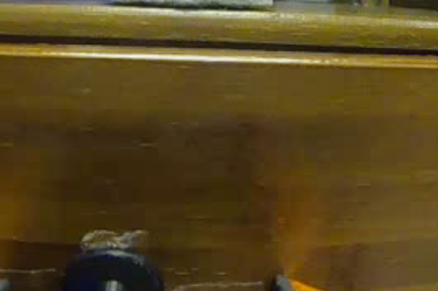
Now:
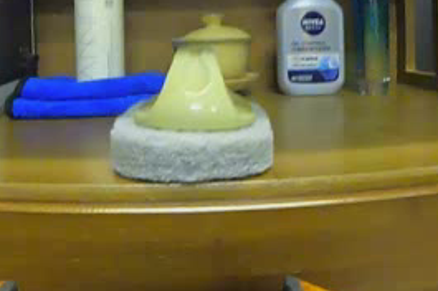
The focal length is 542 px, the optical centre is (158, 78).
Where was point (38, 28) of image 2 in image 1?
out of view
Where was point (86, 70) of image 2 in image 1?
out of view
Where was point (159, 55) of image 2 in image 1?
out of view
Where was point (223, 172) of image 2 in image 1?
out of view
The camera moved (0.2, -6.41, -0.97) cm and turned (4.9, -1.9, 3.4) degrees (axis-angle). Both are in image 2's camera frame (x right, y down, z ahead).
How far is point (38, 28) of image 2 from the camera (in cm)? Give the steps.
In image 1: out of view, so can't triangulate
Depth by eye ≈ 56.3 cm
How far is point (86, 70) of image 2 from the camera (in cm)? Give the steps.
In image 1: out of view, so can't triangulate
Depth by eye ≈ 46.3 cm
